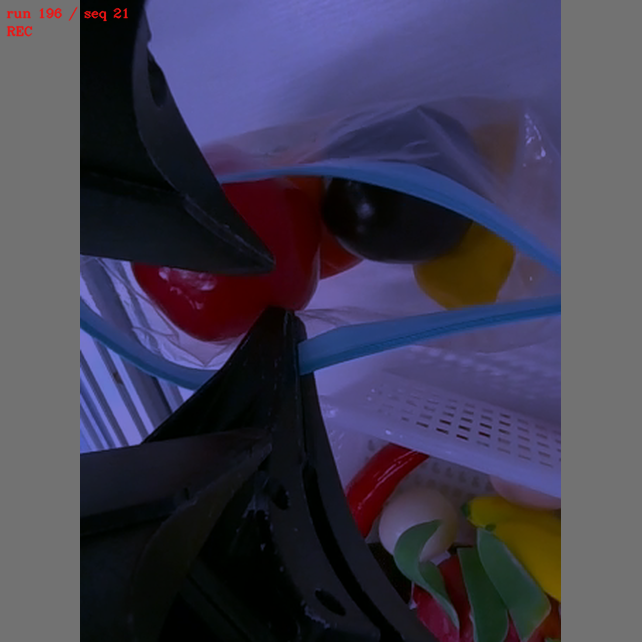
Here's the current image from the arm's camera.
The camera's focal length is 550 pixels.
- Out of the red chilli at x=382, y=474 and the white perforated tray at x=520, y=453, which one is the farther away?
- the red chilli
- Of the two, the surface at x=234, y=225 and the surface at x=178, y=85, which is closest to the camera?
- the surface at x=234, y=225
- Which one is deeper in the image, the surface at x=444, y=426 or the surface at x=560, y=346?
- the surface at x=560, y=346
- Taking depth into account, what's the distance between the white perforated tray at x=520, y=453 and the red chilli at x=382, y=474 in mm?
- 136mm
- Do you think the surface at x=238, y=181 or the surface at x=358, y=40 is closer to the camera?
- the surface at x=238, y=181
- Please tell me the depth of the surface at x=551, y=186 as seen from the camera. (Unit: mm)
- 266mm
